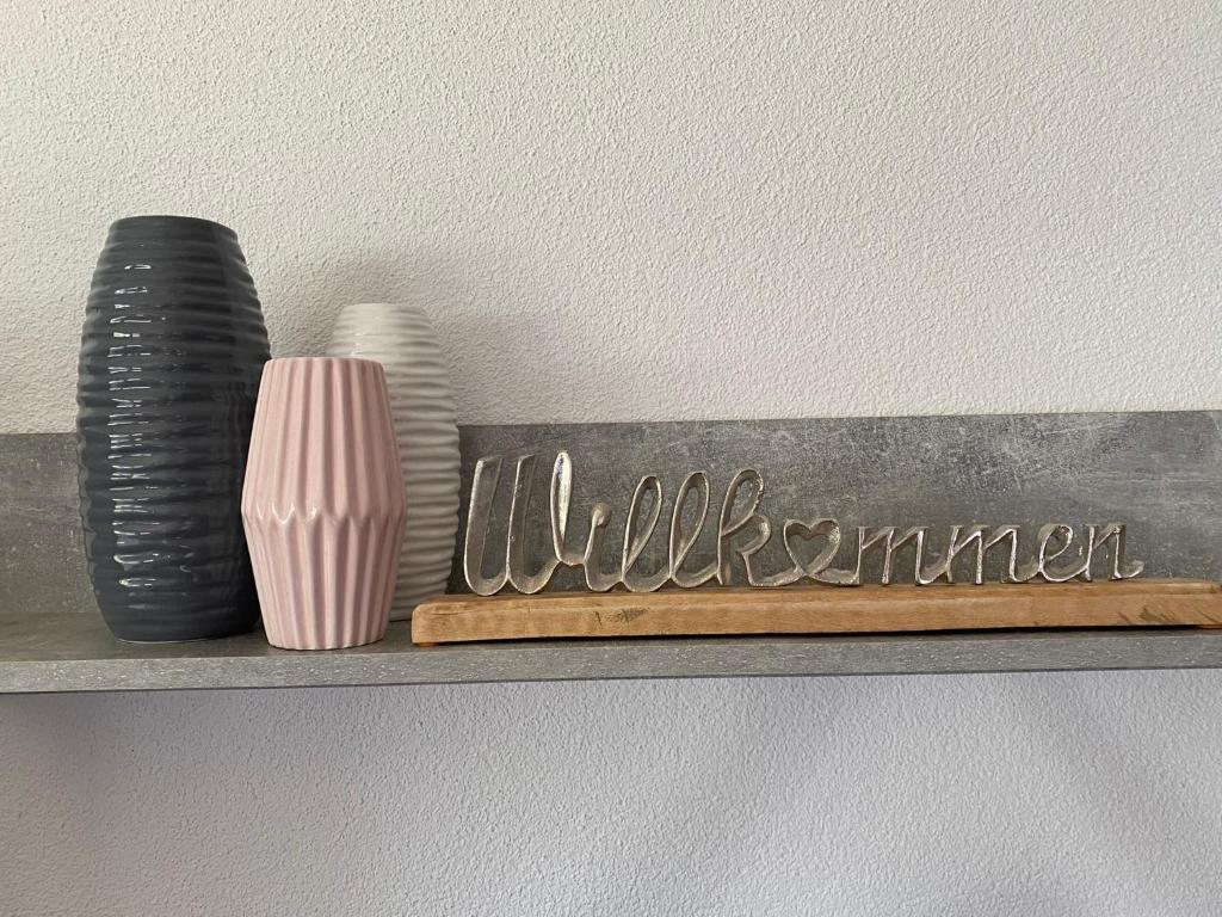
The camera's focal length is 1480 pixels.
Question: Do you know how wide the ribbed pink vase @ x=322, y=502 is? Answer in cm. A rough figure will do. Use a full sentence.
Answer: The true width of the ribbed pink vase @ x=322, y=502 is 9 cm.

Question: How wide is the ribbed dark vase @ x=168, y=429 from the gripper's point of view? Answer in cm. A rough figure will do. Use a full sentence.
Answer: Width-wise, the ribbed dark vase @ x=168, y=429 comes in at 10 cm.

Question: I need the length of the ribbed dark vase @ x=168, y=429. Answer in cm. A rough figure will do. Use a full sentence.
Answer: End to end, the ribbed dark vase @ x=168, y=429 spans about 24 cm.

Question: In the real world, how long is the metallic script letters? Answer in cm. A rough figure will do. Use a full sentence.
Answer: In the real world, the longest dimension of the metallic script letters is about 39 cm.

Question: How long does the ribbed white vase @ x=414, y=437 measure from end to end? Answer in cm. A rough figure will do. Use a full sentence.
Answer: The longest visible dimension of the ribbed white vase @ x=414, y=437 is 18 cm.

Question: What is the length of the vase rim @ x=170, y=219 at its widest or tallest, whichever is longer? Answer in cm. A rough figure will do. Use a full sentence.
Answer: The estimated length of the vase rim @ x=170, y=219 is 7 cm.

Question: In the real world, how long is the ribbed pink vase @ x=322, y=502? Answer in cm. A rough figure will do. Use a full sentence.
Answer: The longest measurement of the ribbed pink vase @ x=322, y=502 is around 16 cm.

